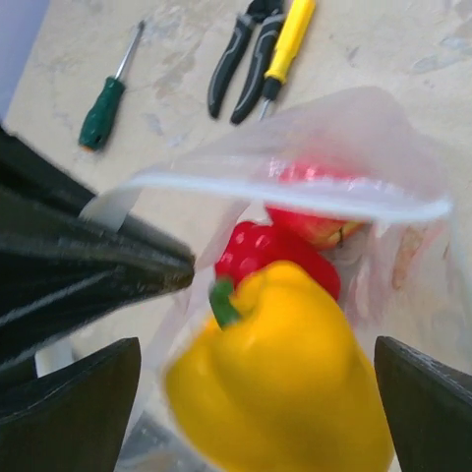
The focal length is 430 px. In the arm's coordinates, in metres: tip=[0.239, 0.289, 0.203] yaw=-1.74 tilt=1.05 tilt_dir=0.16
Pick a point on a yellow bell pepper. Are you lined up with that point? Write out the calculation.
Yellow bell pepper: pixel (274, 395)
Spot straight below the gripper: (253, 346)
Gap right in the picture ≈ 0.011 m
Gap up in the picture ≈ -0.015 m
Picture right, in the arm's axes = (cos(yaw), sin(yaw)) = (cos(-1.74), sin(-1.74)) = (-0.168, -0.986)
Picture up, in the arm's axes = (-sin(yaw), cos(yaw)) = (0.986, -0.168)
Move = gap right × picture right + gap up × picture up = 0.011 × (-0.168, -0.986) + (-0.015) × (0.986, -0.168) = (-0.017, -0.008) m
Target = tip + move = (0.239, 0.289) + (-0.017, -0.008) = (0.222, 0.281) m
Length of the move = √((-0.017)² + (-0.008)²) = 0.019 m
Lined up (within 0.02 m)? 0.019 < 0.02, so yes
